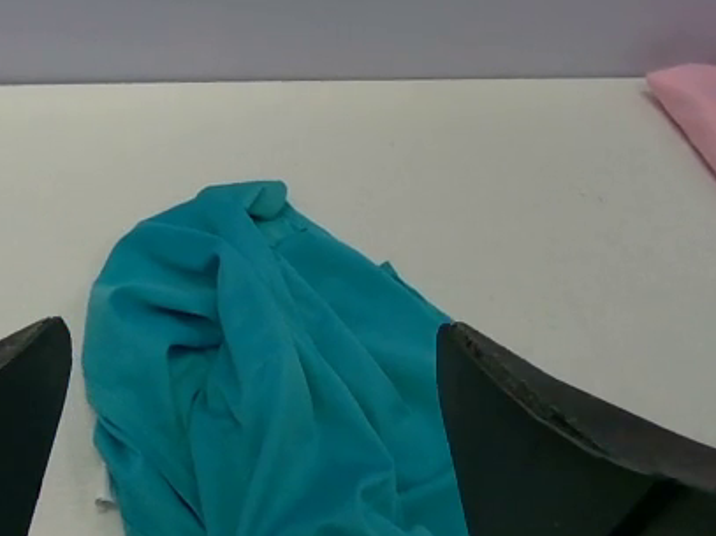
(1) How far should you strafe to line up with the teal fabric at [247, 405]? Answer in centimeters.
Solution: 1.4cm to the left
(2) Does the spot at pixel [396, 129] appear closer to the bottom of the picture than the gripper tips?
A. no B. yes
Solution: A
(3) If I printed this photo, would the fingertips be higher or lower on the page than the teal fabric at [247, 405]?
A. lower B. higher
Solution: B
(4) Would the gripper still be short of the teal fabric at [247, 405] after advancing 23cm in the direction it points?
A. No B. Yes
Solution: A
